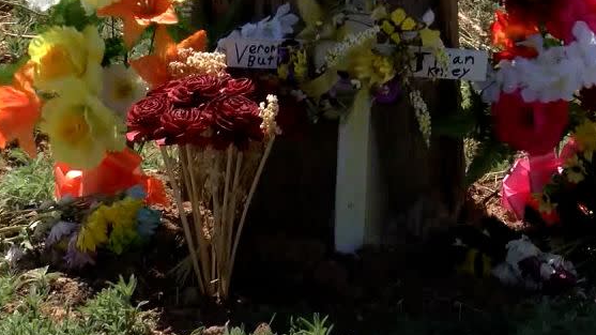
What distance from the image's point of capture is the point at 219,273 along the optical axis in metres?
3.54

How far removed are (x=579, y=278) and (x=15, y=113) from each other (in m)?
1.76

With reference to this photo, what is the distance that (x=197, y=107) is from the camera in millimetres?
3209

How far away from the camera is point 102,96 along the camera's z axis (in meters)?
3.60

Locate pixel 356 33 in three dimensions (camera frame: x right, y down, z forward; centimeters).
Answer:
(16, -37, 344)

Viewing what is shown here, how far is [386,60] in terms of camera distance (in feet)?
11.4

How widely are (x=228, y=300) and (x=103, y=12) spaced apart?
896 mm

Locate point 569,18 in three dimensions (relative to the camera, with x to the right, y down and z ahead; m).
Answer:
(0.82, -0.45, 3.69)

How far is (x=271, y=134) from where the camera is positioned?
335cm

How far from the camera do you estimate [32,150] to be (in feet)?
12.0

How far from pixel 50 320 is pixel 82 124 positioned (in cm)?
57

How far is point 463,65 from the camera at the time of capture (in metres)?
3.61

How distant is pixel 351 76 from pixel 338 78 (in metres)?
0.04

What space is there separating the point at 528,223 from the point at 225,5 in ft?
4.21

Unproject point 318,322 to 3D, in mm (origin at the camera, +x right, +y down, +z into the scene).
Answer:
(54, 410, 3279)

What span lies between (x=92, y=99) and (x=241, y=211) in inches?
22.7

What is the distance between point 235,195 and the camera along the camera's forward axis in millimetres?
3509

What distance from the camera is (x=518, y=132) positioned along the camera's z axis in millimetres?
3721
